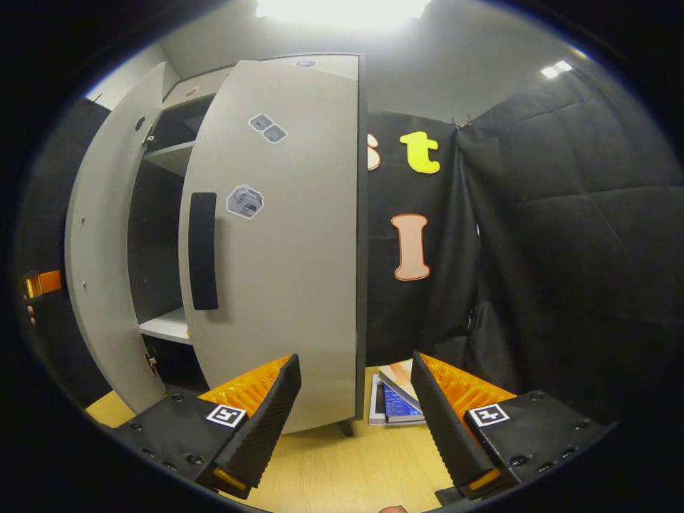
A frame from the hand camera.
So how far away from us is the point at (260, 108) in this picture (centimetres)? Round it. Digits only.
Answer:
27
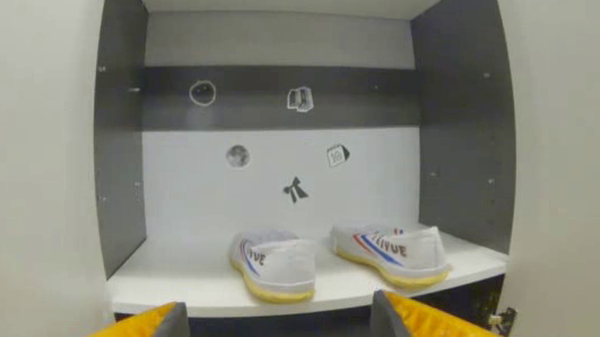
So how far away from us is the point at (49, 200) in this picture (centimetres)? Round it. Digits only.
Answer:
23
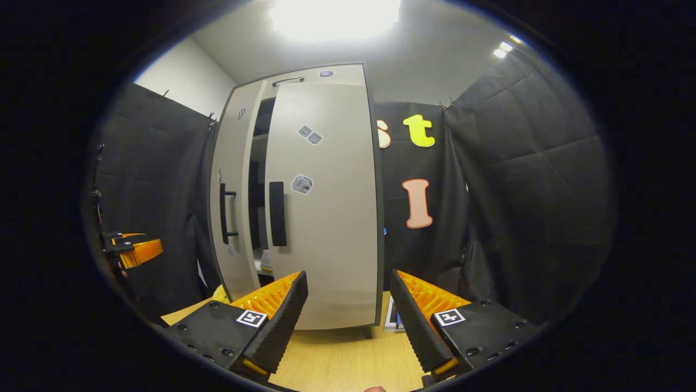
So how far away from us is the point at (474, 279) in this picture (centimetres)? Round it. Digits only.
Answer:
74
